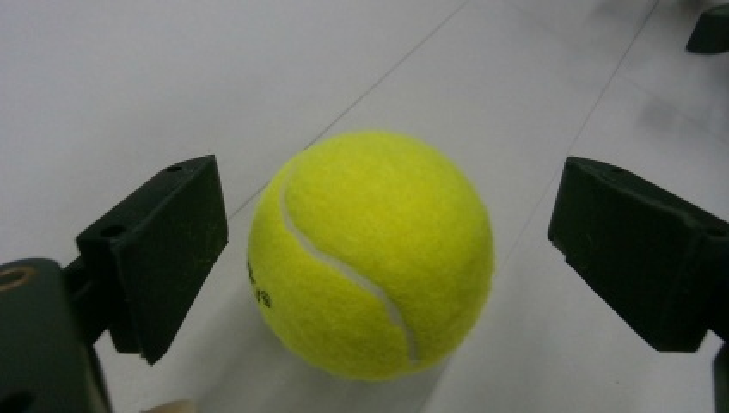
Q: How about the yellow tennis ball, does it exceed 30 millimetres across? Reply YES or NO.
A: YES.
